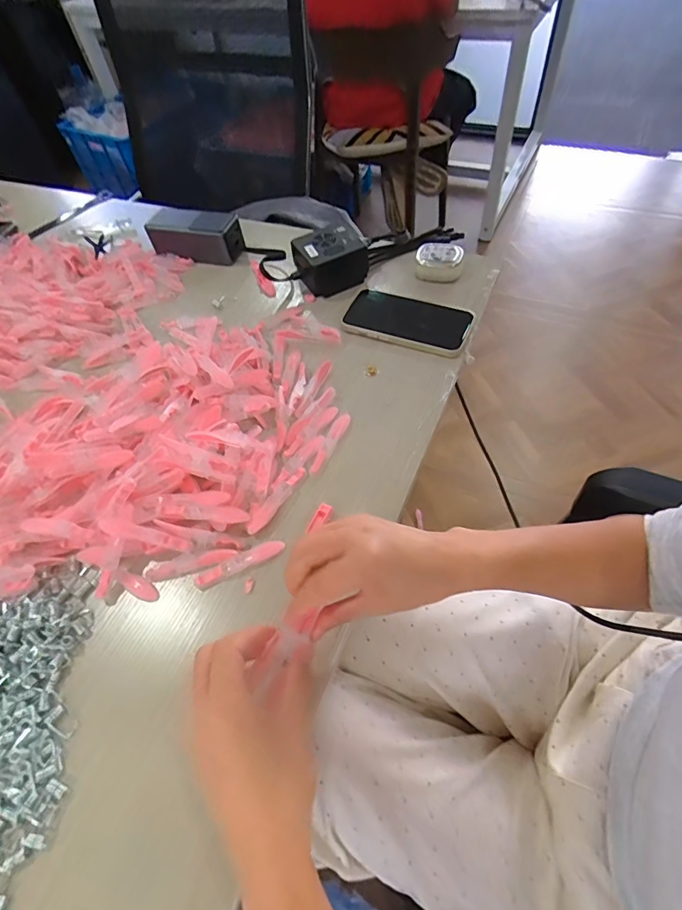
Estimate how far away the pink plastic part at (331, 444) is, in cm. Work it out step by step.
Edges: (348, 414), (310, 474)
True size ≈ 7.1 cm
Size in pixels = √((348 - 310)² + (474 - 414)²) = 71 px
Focal length ≈ 450 px
Depth = focal length · true size / size in pixels = 450 · 7.1 / 71 = 45.0 cm
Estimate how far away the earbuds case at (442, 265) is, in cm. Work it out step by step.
Edges: (415, 262), (463, 262)
True size ≈ 6.1 cm
Size in pixels = 463 - 415 = 48 px
Depth = focal length · true size / size in pixels = 450 · 6.1 / 48 = 57.2 cm
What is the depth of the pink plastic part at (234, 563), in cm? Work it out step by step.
Edges: (194, 584), (284, 543)
True size ≈ 8.5 cm
Size in pixels = √((284 - 194)² + (584 - 543)²) = 99 px
Depth = focal length · true size / size in pixels = 450 · 8.5 / 99 = 38.6 cm
